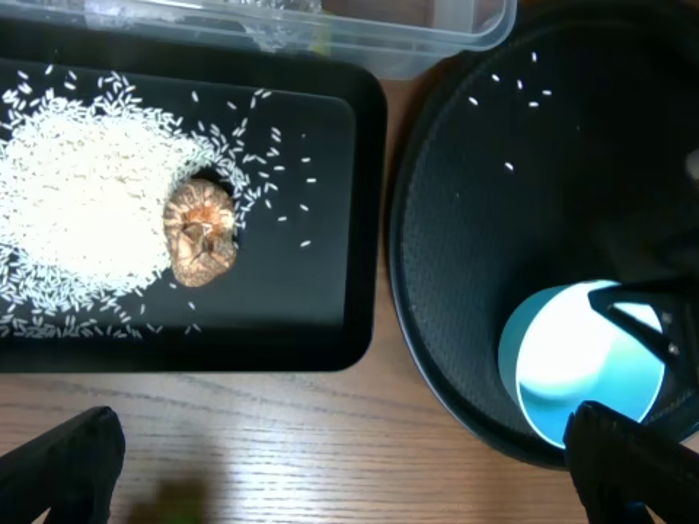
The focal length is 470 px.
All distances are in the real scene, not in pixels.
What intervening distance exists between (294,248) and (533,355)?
0.198 meters

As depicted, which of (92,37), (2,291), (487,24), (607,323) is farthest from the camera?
(607,323)

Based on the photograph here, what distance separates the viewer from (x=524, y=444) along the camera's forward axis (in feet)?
1.187

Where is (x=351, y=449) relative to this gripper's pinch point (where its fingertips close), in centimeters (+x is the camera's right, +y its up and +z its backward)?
(0.3, -10.2, -24.7)

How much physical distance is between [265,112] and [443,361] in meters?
0.214

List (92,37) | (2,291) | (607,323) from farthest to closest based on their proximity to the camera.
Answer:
1. (607,323)
2. (2,291)
3. (92,37)

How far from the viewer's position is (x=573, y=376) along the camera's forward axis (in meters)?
0.366

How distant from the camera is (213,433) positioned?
1.047ft

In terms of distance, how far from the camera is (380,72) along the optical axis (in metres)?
0.301

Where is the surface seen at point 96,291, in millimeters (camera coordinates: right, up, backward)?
(-158, -19, -292)

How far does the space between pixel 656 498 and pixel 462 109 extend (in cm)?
30.1

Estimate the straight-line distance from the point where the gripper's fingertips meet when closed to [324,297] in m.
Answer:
0.233

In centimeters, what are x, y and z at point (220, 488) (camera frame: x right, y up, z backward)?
(-8.9, -15.6, -32.4)

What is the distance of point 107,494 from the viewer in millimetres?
90

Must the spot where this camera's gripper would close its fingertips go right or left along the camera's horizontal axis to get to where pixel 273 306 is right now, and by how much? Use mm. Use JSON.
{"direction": "left", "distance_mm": 50}

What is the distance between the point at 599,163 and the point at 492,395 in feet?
0.643

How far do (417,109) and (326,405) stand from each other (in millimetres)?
217

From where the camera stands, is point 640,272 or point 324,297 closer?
point 324,297

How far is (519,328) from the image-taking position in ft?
1.108

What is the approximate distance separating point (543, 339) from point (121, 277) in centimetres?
30.1

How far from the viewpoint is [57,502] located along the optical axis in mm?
75

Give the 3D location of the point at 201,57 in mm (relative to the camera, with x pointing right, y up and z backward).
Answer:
(-88, 121, -278)

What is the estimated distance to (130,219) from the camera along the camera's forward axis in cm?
29.2

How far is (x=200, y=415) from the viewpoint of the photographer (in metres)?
0.316

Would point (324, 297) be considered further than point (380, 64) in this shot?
Yes

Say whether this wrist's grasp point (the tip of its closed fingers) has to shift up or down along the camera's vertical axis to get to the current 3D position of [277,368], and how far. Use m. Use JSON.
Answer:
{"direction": "down", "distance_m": 0.035}

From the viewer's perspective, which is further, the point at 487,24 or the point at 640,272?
the point at 640,272
